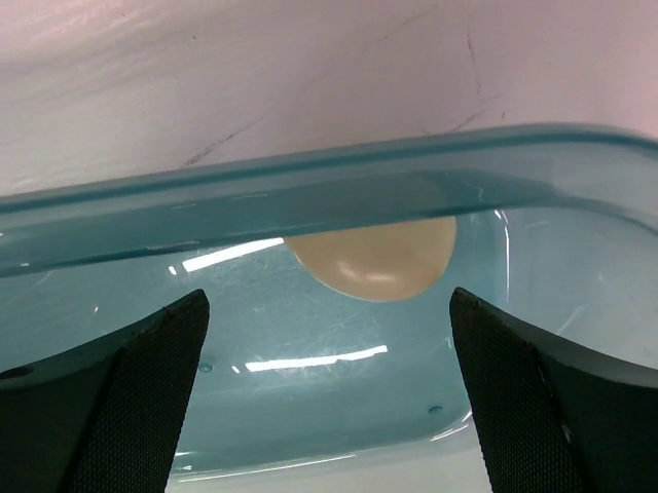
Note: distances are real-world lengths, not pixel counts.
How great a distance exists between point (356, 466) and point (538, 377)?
0.205m

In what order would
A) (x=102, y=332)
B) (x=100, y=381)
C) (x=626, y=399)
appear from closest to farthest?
(x=626, y=399)
(x=100, y=381)
(x=102, y=332)

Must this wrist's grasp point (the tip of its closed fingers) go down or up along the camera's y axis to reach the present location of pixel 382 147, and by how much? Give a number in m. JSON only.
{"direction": "up", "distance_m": 0.054}

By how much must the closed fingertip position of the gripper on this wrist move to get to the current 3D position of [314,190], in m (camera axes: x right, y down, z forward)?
(-0.004, -0.039, 0.010)

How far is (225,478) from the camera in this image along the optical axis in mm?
251

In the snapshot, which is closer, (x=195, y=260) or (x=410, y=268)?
(x=410, y=268)

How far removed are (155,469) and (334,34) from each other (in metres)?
0.140

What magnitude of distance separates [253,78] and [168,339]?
0.291 ft

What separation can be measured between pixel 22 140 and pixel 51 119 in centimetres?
1.4

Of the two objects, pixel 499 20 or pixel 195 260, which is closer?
pixel 499 20

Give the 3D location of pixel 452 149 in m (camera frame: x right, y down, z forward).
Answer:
(0.047, -0.036, 0.154)

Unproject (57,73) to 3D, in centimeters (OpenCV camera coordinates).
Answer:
(-8.9, -5.6, 13.1)

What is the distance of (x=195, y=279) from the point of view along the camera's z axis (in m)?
0.175

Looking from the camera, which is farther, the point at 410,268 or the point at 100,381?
the point at 410,268

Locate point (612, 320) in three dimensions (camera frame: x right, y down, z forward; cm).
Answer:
(14.9, 4.1, 20.9)

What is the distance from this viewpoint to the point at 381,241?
137 mm

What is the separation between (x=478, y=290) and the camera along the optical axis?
19.1 cm

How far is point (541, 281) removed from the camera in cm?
19.1

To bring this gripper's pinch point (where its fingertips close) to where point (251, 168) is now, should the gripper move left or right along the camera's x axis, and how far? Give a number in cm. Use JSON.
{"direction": "left", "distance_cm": 2.8}

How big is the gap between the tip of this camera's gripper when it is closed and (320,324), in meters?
0.048

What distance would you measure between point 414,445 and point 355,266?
0.165 metres

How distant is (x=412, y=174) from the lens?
15.9cm

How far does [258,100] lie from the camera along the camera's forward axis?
140 mm

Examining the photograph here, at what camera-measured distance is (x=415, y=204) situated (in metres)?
0.165

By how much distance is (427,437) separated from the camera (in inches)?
9.64

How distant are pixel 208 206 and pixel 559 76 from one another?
0.140 metres

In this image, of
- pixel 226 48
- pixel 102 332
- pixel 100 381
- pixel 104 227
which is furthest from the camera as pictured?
pixel 102 332
